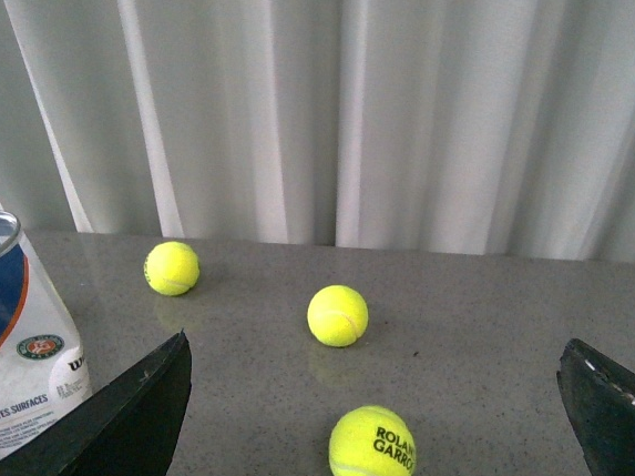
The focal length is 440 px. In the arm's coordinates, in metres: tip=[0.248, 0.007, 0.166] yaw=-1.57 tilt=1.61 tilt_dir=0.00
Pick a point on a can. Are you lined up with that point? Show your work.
Can: at (20, 321)
Going straight down, the gripper lands: below the picture
Gap right in the picture ≈ -0.199 m
Gap up in the picture ≈ 0.136 m
Picture right, in the arm's axes = (cos(yaw), sin(yaw)) = (cos(-1.57), sin(-1.57)) = (0.001, -1.000)
Picture up, in the arm's axes = (-sin(yaw), cos(yaw)) = (1.000, 0.001)
Move = gap right × picture right + gap up × picture up = -0.199 × (0.001, -1.000) + 0.136 × (1.000, 0.001) = (0.136, 0.199) m
Goal = tip + move = (0.248, 0.007) + (0.136, 0.199) = (0.384, 0.206) m
Length of the move = √(0.136² + 0.199²) = 0.241 m
Lined up (within 0.02 m)? 0.241 ≥ 0.02, so no
